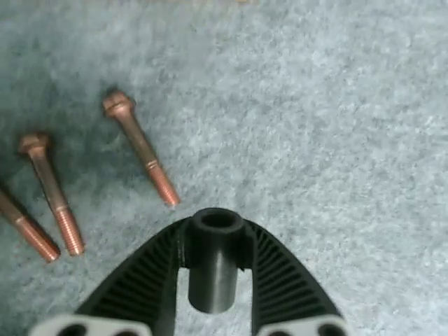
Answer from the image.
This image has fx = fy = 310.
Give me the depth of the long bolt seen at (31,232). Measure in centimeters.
about 17 cm
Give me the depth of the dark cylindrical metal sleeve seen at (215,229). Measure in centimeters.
about 11 cm
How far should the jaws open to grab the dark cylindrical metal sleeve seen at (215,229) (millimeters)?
about 17 mm
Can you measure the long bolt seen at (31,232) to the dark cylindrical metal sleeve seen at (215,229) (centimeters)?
about 12 cm
